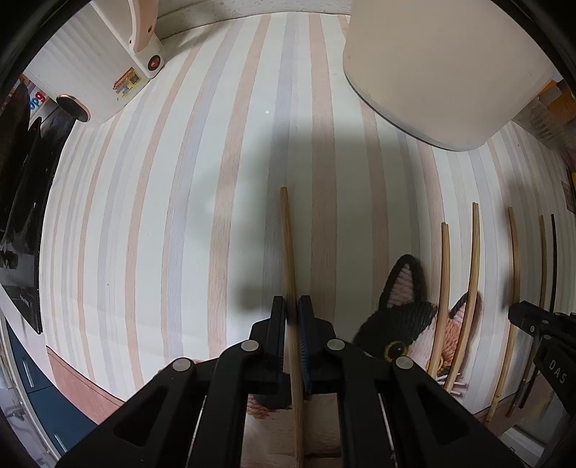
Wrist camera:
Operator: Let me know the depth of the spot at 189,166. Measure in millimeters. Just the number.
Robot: 134
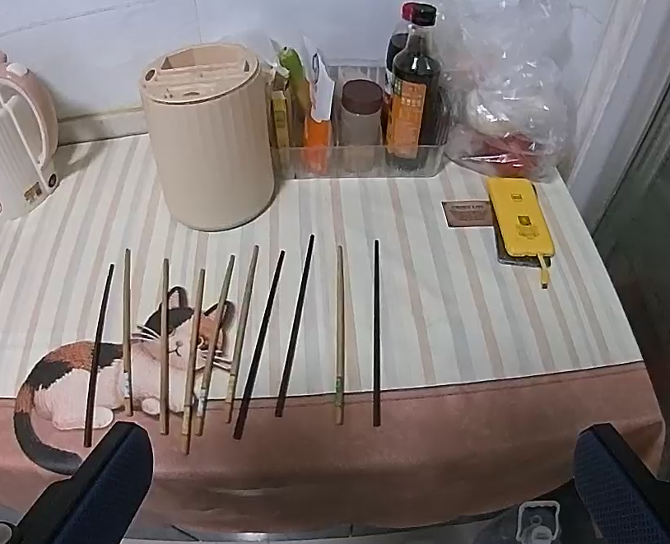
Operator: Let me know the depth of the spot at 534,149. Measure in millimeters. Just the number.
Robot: 639
